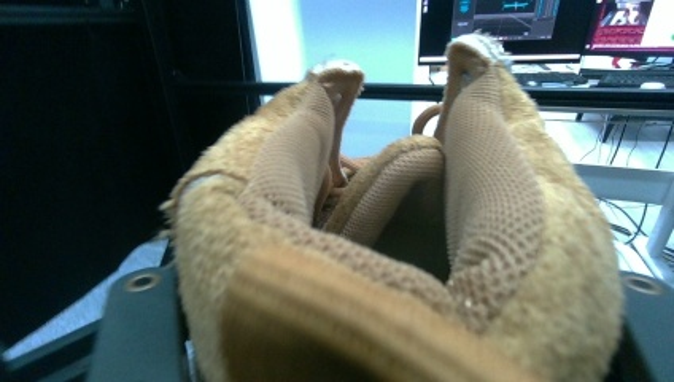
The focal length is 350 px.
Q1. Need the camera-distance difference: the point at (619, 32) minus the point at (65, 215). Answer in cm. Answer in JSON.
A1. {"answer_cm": 17.0}

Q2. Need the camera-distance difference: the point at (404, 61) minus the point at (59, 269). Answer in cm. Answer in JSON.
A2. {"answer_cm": 38.0}

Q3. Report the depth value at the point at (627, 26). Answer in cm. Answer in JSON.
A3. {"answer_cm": 118.3}

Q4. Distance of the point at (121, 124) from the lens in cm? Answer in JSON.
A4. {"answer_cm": 115.6}

